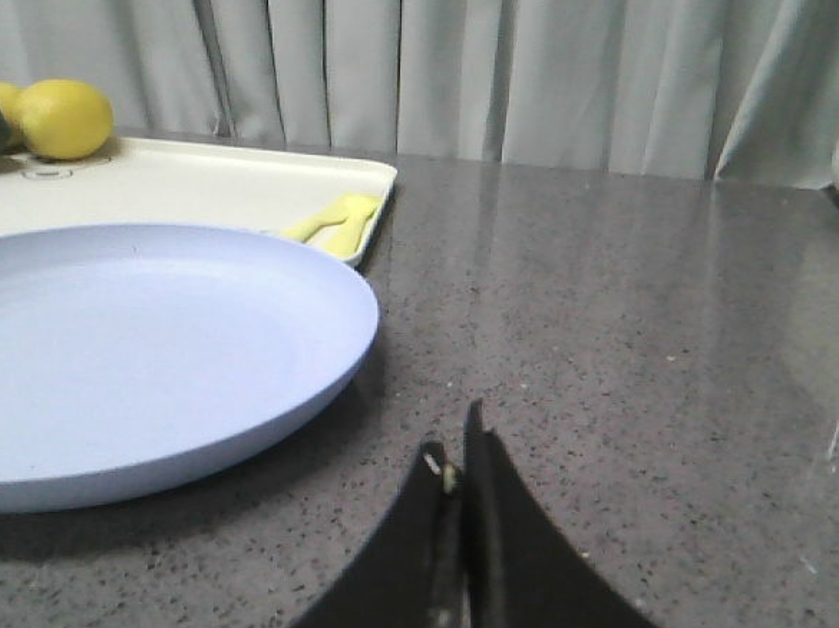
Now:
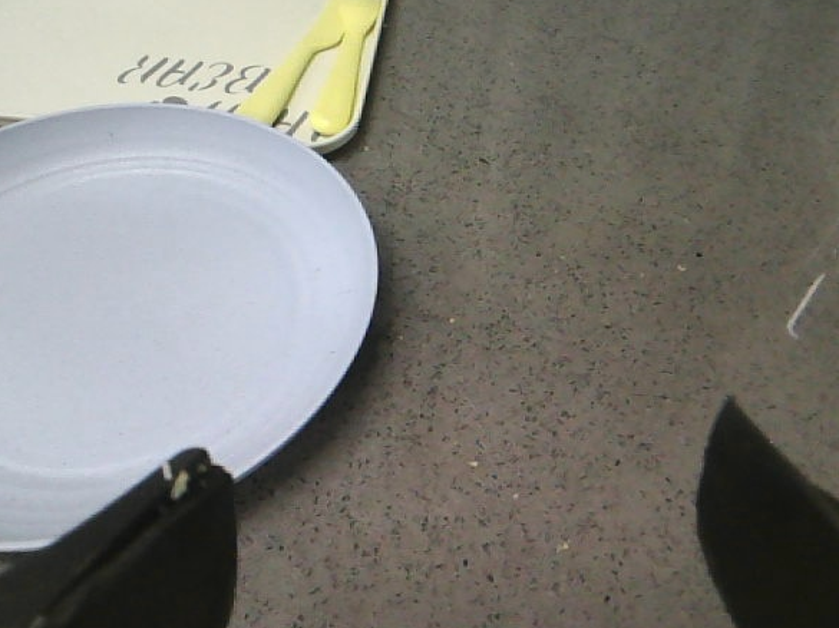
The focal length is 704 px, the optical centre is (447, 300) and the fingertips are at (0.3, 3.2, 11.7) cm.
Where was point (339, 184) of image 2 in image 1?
[350, 274]
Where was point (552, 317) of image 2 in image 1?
[550, 386]
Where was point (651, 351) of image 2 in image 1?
[653, 412]
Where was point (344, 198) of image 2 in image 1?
[354, 283]
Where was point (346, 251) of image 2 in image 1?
[347, 316]
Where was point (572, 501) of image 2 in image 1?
[588, 519]
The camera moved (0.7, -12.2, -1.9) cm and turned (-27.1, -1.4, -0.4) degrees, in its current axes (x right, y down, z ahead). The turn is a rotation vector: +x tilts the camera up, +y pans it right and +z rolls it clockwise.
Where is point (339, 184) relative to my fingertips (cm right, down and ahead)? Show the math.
In image 1: (350, 274)
Lens distortion: small
Corrected for the turn = (350, 274) rotated by (27.1, 1.4, 0.4) degrees = (357, -94)
Disparity in y = -94 − 184 = -278 px
Pixels from centre = -94 − 300 = -394 px
Depth = (focal length × move down − pixels from centre × move ahead) ÷ disparity = (704 × (-12.2) − (-394) × (-1.9)) ÷ (-278) = (-8588.8 − 748.6) ÷ (-278) = -9337.4 ÷ (-278) = 33.6 cm
Right of the camera = (x − centre x) × depth ÷ focal length = (339 − 447) × 33.6 ÷ 704 = -5.2 cm
Down from the camera = (y − centre y) × depth ÷ focal length = (184 − 300) × 33.6 ÷ 704 = -5.5 cm
Offset = (right, down, depth) − fingertips = (-5.2, -5.5, 33.6) − (0.3, 3.2, 11.7) = (-5.5, -8.7, 21.9) cm
Is that point where the fingertips would close? no
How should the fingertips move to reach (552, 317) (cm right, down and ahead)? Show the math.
In image 1: (550, 386)
Lens distortion: small
Corrected for the turn = (550, 386) rotated by (27.1, 1.4, 0.4) degrees = (575, 42)
Disparity in y = 42 − 317 = -275 px
Pixels from centre = 42 − 300 = -258 px
Depth = (focal length × move down − pixels from centre × move ahead) ÷ disparity = (704 × (-12.2) − (-258) × (-1.9)) ÷ (-275) = (-8588.8 − 490.2) ÷ (-275) = -9079 ÷ (-275) = 33.0 cm
Right of the camera = (x − centre x) × depth ÷ focal length = (552 − 447) × 33.0 ÷ 704 = 4.9 cm
Down from the camera = (y − centre y) × depth ÷ focal length = (317 − 300) × 33.0 ÷ 704 = 0.8 cm
Offset = (right, down, depth) − fingertips = (4.9, 0.8, 33.0) − (0.3, 3.2, 11.7) = (4.6, -2.4, 21.3) cm
Is that point where the fingertips would close? no
